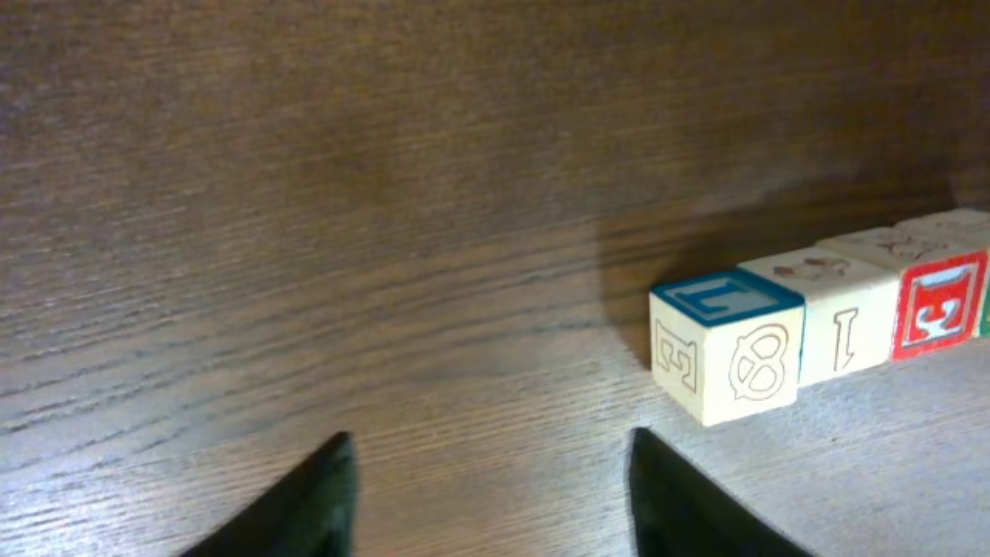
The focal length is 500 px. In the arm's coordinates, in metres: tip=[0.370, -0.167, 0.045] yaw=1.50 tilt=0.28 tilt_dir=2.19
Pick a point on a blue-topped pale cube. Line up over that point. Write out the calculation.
Blue-topped pale cube: at (727, 319)
Going straight down, the gripper lands at: (452, 345)
Gap right in the picture ~ 0.068 m
Gap up in the picture ~ 0.014 m
Picture right, in the arm's axes = (cos(yaw), sin(yaw)) = (cos(1.50), sin(1.50)) = (0.071, 0.997)
Picture up, in the arm's axes = (-sin(yaw), cos(yaw)) = (-0.997, 0.071)
Move = gap right * picture right + gap up * picture up = 0.068 * (0.071, 0.997) + 0.014 * (-0.997, 0.071) = (-0.009, 0.069) m
Goal = tip + move = (0.370, -0.167) + (-0.009, 0.069) = (0.361, -0.098) m
Distance to move = sqrt((-0.009)**2 + 0.069**2) = 0.070 m
Lined up before moving (within 0.02 m)? 0.070 >= 0.02, so no
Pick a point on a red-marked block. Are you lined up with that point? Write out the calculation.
Red-marked block: at (939, 268)
Going straight down, the gripper lands at: (452, 345)
Gap right in the picture ~ 0.134 m
Gap up in the picture ~ 0.026 m
Picture right, in the arm's axes = (cos(yaw), sin(yaw)) = (cos(1.50), sin(1.50)) = (0.071, 0.997)
Picture up, in the arm's axes = (-sin(yaw), cos(yaw)) = (-0.997, 0.071)
Move = gap right * picture right + gap up * picture up = 0.134 * (0.071, 0.997) + 0.026 * (-0.997, 0.071) = (-0.016, 0.135) m
Goal = tip + move = (0.370, -0.167) + (-0.016, 0.135) = (0.354, -0.032) m
Distance to move = sqrt((-0.016)**2 + 0.135**2) = 0.136 m
Lined up (within 0.02 m)? 0.136 >= 0.02, so no
